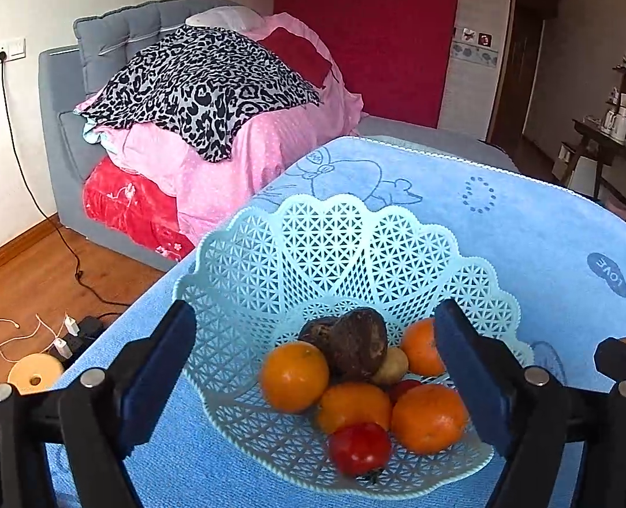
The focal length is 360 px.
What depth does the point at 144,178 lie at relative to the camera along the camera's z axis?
1.19 m

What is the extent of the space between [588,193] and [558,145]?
49.98 inches

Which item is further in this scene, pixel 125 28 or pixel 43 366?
pixel 125 28

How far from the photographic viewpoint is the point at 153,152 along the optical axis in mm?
1101

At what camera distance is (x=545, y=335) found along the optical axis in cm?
25.3

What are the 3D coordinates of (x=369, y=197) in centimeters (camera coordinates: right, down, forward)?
(6.4, -6.4, 39.8)

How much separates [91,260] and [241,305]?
1.46 metres

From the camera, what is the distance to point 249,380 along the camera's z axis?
195 millimetres

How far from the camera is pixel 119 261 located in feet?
4.53

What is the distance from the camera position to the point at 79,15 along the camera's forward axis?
3.720 feet

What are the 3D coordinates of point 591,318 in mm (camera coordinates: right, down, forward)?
(274, 74, 268)

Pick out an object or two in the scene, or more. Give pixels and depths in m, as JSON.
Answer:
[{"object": "pale green lattice basket", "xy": [338, 249], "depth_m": 0.279}, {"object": "dark wrinkled fruit", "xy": [357, 351], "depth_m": 0.186}, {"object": "red fruit", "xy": [360, 448], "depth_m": 0.140}]

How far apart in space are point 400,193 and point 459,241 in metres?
0.10

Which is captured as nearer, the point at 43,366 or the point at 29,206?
the point at 43,366

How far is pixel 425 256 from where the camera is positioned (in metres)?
0.27

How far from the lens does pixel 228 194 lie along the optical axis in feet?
3.44

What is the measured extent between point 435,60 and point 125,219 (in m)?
2.99
